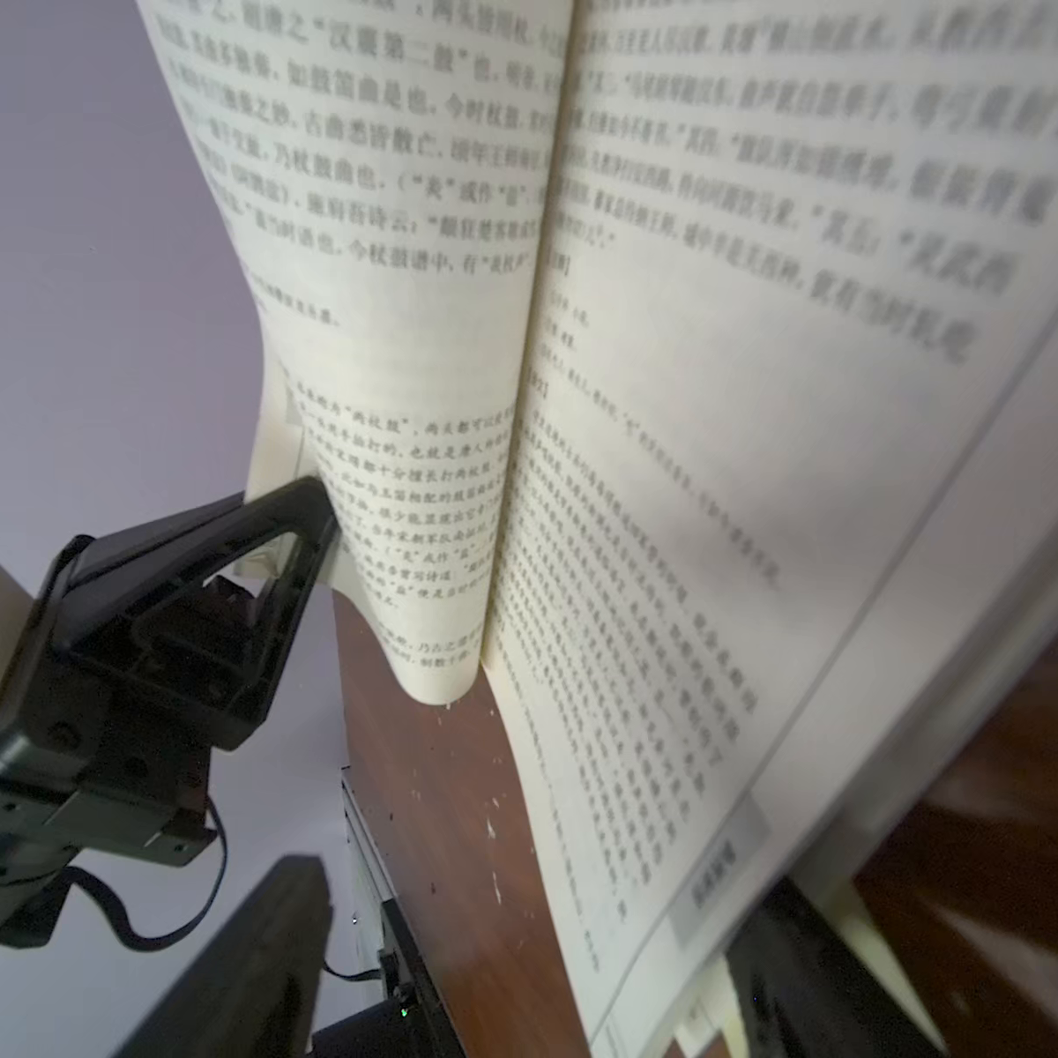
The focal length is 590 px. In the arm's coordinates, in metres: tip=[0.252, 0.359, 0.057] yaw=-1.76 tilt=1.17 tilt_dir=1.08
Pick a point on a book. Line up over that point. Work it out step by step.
Book: at (774, 321)
Where the gripper would land: (709, 811)
Offset right in the picture ~ 0.010 m
Offset up in the picture ~ 0.080 m
Picture right, in the arm's axes = (cos(yaw), sin(yaw)) = (cos(-1.76), sin(-1.76)) = (-0.188, -0.982)
Picture up, in the arm's axes = (-sin(yaw), cos(yaw)) = (0.982, -0.188)
Move = offset right * picture right + offset up * picture up = 0.010 * (-0.188, -0.982) + 0.080 * (0.982, -0.188) = (0.077, -0.025) m
Target = tip + move = (0.252, 0.359) + (0.077, -0.025) = (0.329, 0.334) m
Distance to move = sqrt(0.077**2 + (-0.025)**2) = 0.081 m
Lined up before moving (within 0.02 m)? 0.081 >= 0.02, so no
